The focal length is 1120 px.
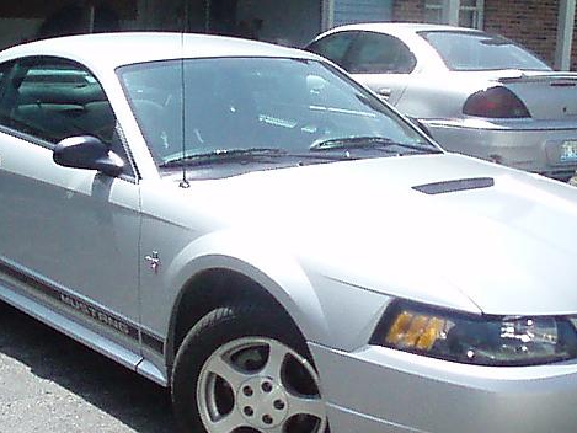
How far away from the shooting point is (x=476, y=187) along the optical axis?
14.4ft

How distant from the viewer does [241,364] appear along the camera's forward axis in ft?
13.0

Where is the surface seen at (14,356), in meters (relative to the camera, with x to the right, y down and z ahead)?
(-1.35, 0.69, 5.48)

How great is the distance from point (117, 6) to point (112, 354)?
17.6m

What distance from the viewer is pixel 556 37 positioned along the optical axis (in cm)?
1822

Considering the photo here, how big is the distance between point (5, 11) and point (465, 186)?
17.7 metres

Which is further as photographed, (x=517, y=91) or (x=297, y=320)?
(x=517, y=91)

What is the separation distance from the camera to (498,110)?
9246 mm

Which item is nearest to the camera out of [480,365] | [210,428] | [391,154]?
[480,365]

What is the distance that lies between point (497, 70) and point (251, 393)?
21.8 ft

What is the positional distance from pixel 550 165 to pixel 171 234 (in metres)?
5.73

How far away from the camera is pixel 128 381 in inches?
202

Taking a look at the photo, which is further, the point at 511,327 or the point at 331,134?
the point at 331,134

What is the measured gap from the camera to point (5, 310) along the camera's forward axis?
20.6ft

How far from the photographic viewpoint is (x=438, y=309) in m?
3.39

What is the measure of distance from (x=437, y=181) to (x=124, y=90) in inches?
54.4

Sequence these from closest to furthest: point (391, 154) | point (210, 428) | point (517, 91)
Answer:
1. point (210, 428)
2. point (391, 154)
3. point (517, 91)

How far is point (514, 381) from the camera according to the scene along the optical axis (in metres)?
3.27

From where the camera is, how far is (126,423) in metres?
4.61

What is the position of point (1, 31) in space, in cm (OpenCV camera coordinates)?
(-527, -340, 2078)

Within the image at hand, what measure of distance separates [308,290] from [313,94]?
67.9 inches

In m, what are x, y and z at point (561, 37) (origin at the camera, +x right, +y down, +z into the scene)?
(4.18, -2.73, 17.26)

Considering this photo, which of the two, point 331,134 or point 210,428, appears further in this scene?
point 331,134
